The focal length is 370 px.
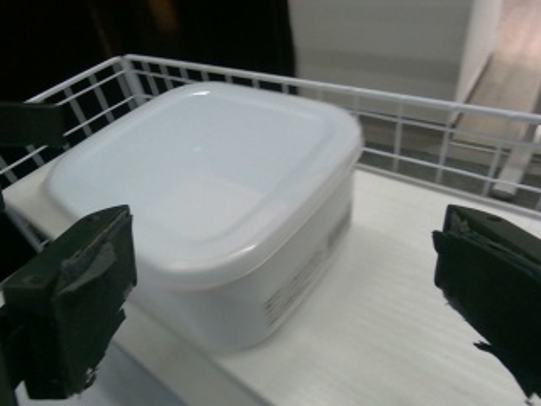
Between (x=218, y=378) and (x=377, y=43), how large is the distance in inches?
58.51

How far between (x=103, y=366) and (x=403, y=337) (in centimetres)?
34.0

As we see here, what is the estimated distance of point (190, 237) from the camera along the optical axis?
0.419 ft

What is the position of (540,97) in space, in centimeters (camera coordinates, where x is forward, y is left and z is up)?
(137.4, -98.2, 38.6)

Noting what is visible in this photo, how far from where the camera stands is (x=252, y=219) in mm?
129

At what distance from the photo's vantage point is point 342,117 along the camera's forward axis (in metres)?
0.172

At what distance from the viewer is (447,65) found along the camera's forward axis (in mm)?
1418

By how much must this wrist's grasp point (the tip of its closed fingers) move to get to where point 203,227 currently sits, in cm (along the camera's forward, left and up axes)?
(2.7, 2.9, -0.3)

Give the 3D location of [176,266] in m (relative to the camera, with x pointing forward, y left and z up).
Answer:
(0.118, 0.031, -0.021)

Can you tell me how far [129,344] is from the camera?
14.77 inches

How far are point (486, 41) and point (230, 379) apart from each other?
2.089 m

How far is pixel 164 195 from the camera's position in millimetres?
156

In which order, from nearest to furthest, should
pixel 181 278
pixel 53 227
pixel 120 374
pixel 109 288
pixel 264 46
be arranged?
pixel 109 288
pixel 181 278
pixel 53 227
pixel 120 374
pixel 264 46

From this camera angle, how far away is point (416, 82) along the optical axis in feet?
4.999

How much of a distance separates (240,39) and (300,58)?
504mm

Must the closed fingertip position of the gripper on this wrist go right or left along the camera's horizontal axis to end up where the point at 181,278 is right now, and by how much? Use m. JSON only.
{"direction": "left", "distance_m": 0.033}

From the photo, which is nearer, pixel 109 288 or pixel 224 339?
pixel 109 288

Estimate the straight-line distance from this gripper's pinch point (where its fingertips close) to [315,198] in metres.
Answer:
0.030

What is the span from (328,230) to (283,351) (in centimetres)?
5.5

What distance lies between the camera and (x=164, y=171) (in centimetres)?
16.7

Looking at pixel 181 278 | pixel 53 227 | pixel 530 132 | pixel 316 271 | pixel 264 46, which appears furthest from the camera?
pixel 530 132

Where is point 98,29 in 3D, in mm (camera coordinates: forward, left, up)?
(1105, 530, 535)

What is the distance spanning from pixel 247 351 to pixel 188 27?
1.377m

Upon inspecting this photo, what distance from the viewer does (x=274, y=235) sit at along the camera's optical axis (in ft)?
0.409

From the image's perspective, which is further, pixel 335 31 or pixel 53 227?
pixel 335 31

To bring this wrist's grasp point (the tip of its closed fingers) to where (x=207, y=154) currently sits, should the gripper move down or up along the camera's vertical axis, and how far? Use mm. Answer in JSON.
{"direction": "up", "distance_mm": 29}

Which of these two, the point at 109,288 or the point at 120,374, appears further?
the point at 120,374
